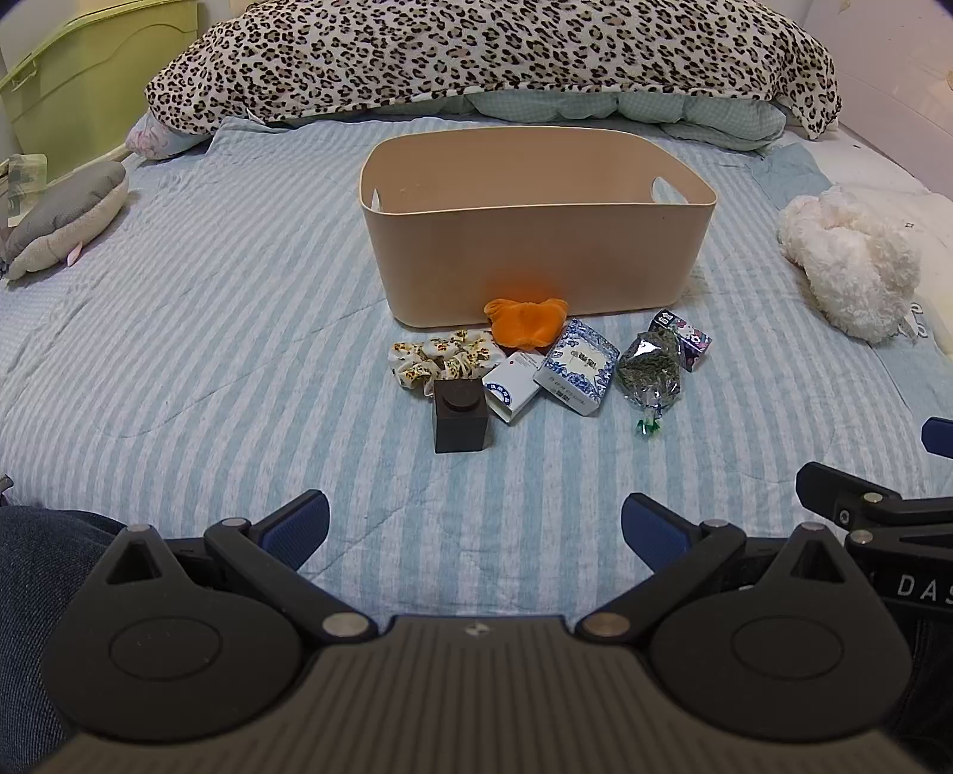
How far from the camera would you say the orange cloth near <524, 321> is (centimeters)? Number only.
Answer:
33
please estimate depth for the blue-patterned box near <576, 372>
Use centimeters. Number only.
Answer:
30
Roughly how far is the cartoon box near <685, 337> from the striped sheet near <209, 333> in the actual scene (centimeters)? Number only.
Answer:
43
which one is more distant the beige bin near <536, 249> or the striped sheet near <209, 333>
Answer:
striped sheet
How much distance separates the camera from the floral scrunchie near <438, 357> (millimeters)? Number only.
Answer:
328
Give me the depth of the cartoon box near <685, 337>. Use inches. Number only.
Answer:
13
